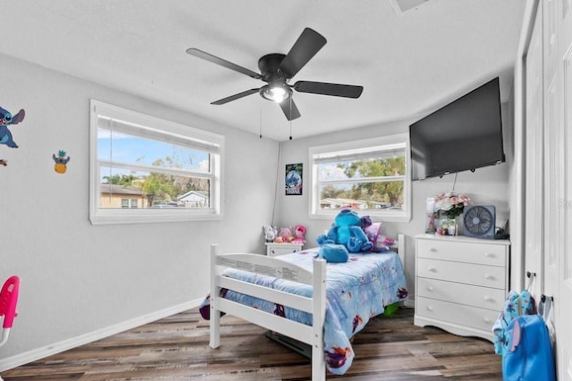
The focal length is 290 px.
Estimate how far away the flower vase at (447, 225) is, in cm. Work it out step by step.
Opposite edges: (435, 224), (457, 224)
Actual span: about 21.7 cm
Span in pixels = 457 - 435 = 22 px
Depth = focal length * actual span / span in pixels = 290 * 21.7 / 22 = 286.0 cm
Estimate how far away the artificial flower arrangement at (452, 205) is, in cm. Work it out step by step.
Opposite edges: (433, 202), (470, 202)
Actual span: about 37.3 cm
Span in pixels = 470 - 433 = 37 px
Depth = focal length * actual span / span in pixels = 290 * 37.3 / 37 = 292.4 cm
